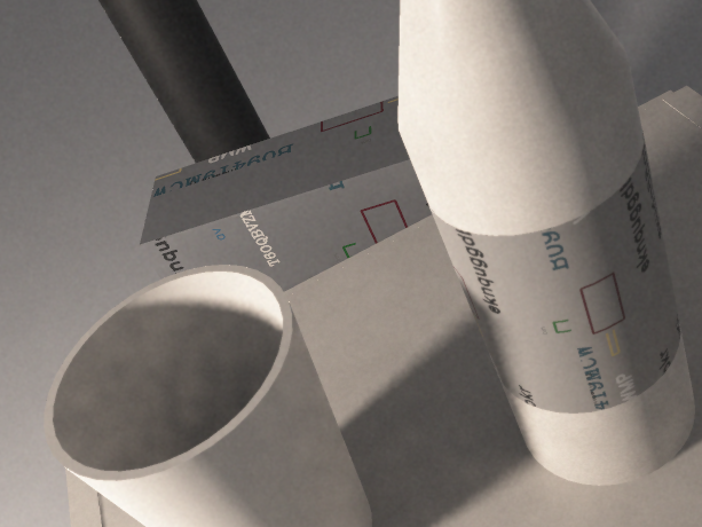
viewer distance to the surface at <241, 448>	10 inches
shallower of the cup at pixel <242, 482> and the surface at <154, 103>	the cup at pixel <242, 482>
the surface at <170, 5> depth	22 inches
